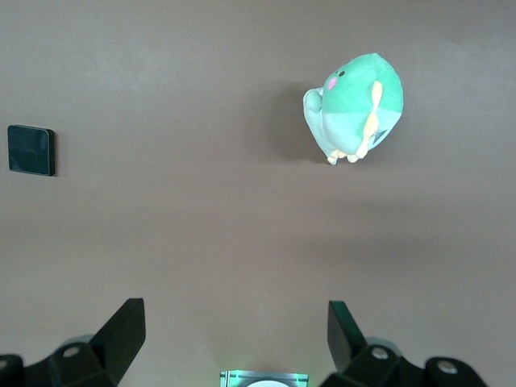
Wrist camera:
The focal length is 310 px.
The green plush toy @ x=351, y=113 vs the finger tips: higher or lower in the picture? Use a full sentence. In the picture, the green plush toy @ x=351, y=113 appears higher than the finger tips.
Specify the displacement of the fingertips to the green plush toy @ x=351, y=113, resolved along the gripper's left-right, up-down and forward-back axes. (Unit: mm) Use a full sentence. The displacement from the fingertips to the green plush toy @ x=351, y=113 in the end-effector frame is 127 millimeters to the right, 134 millimeters up and 240 millimeters forward.
